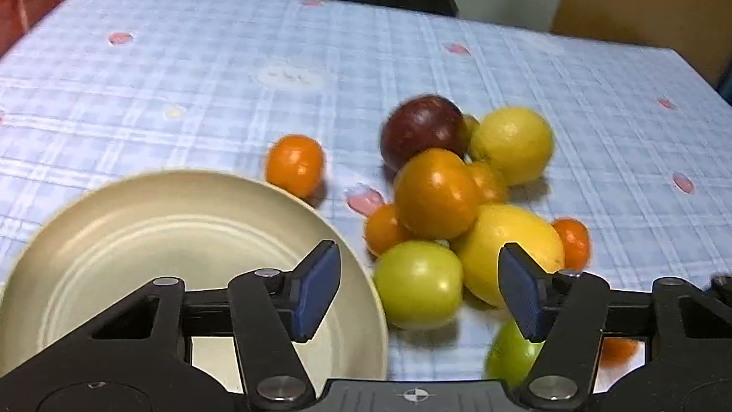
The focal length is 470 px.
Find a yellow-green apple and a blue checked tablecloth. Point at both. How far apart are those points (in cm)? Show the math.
Yellow-green apple: at (418, 284), depth ≈ 20.8 cm
Blue checked tablecloth: at (179, 71), depth ≈ 35.5 cm
Offset across the image ≈ 23.9 cm
Depth offset = 35.5 - 20.8 = 14.7 cm
Total distance = √(offset across the image² + depth offset²) = √(23.9² + 14.7²) = 28.1 cm
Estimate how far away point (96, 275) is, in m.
0.192
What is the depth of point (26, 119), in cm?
26.7
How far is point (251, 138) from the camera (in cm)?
31.3
